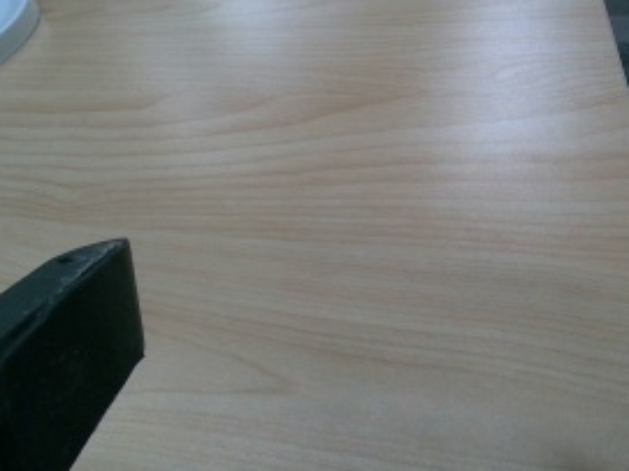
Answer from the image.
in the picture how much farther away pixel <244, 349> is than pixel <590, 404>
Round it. 1 in.
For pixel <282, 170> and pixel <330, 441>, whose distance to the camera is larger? Pixel <282, 170>.
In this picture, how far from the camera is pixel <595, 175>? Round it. 7 in.
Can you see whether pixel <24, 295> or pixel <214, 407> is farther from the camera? Pixel <214, 407>.
